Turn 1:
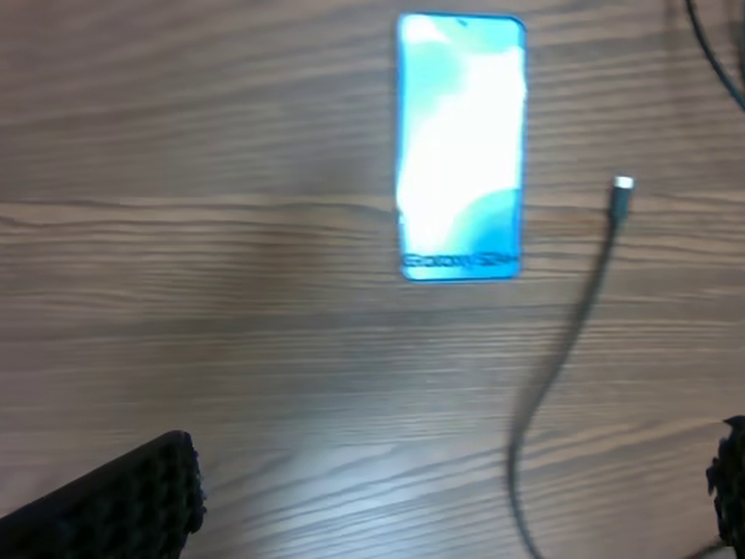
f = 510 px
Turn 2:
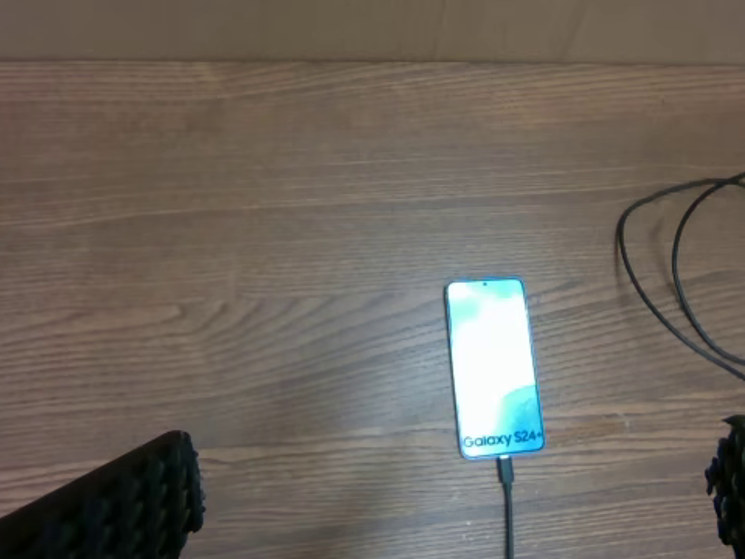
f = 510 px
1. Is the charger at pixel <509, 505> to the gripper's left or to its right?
Right.
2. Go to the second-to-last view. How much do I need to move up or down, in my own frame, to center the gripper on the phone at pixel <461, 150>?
Up by 0.9 cm.
